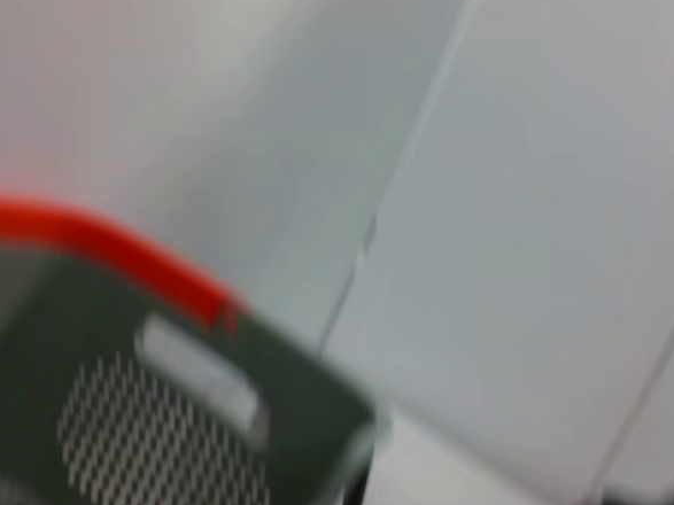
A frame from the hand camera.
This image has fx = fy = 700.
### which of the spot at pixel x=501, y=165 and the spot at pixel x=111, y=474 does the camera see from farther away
spot at pixel x=501, y=165

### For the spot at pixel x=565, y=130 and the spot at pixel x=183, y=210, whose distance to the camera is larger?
spot at pixel x=565, y=130

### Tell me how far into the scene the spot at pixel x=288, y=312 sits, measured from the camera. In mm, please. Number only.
847

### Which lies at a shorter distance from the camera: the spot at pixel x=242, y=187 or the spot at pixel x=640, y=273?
spot at pixel x=242, y=187

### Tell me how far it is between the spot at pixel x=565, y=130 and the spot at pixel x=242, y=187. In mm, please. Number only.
468

